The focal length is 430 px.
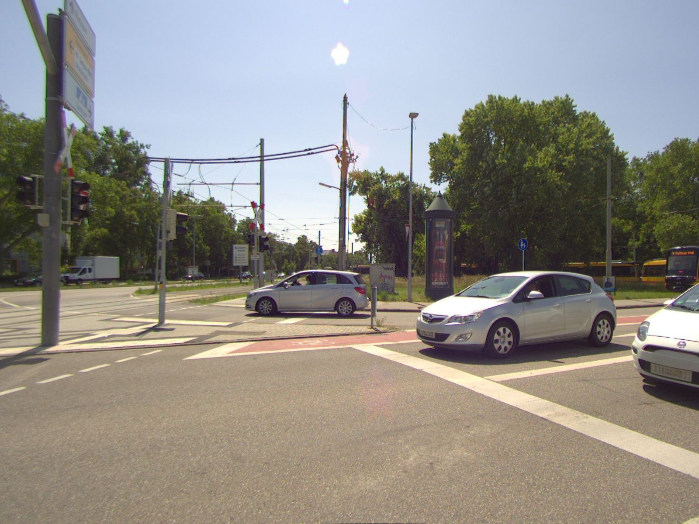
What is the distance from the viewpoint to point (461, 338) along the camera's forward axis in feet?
22.9

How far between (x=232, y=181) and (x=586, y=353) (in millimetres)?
27116

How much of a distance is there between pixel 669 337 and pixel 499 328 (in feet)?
8.66

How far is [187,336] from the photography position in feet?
31.4

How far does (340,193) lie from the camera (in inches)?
947

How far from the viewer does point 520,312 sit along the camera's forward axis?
735 cm

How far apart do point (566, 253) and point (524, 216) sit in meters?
13.8

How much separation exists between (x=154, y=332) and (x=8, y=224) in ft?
166

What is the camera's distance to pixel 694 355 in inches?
181

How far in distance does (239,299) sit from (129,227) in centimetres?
5727

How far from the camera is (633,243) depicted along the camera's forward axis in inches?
2932

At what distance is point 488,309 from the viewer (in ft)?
23.3

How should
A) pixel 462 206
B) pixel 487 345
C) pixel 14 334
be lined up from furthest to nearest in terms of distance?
pixel 462 206 > pixel 14 334 > pixel 487 345

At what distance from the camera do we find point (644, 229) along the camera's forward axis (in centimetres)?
7408

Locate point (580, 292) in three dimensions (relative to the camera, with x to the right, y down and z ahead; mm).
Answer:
(4555, 578, 8163)

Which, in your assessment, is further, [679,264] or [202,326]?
[679,264]

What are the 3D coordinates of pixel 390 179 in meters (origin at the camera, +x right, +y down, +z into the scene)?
(4.60, -8.80, 47.45)

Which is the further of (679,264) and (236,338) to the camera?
(679,264)

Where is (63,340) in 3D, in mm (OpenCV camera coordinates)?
(-5672, 1499, 8956)

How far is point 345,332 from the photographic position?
10499 millimetres

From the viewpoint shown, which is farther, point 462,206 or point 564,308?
point 462,206

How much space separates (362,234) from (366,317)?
40382mm

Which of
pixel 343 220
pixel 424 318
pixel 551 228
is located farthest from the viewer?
pixel 551 228
